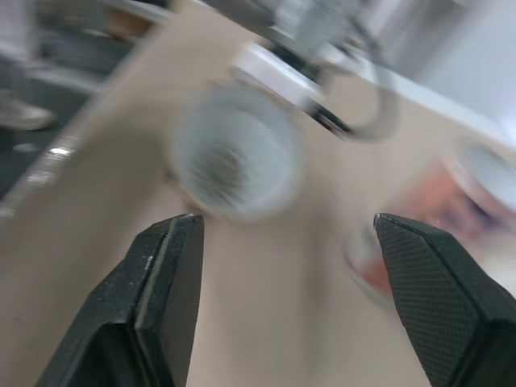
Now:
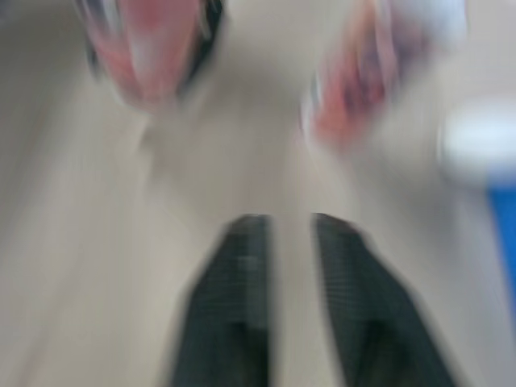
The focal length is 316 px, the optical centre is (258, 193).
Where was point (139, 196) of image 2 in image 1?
hidden
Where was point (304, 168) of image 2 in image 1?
[357, 298]
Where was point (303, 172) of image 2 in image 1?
[356, 303]
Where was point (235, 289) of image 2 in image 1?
on the gripper
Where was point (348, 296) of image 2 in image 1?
on the gripper
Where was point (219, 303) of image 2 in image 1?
on the gripper
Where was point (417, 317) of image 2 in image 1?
on the gripper
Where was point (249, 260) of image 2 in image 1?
on the gripper
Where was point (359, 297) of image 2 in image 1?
on the gripper
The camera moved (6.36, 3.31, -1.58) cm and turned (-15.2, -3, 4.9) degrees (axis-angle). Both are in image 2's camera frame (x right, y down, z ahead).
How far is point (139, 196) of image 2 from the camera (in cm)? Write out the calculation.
Match in image 1: hidden, so can't triangulate
Estimated depth ~ 24.9 cm
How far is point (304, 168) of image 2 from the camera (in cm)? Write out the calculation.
Match in image 1: (357, 298)
Lens distortion: small
Without the rotation = (357, 298) rotated by (15.2, 3, -4.9) degrees = (375, 203)
Disparity in x = 375 - 304 = 71 px
Pixels from centre = 375 - 258 = 117 px
Depth = (focal length * move right - pixels from centre * move ahead) / disparity = (316 * 6.36 - 117 * (-1.58)) / 71 = (2009.76 - (-184.86)) / 71 = 2194.62 / 71 = 30.9 cm
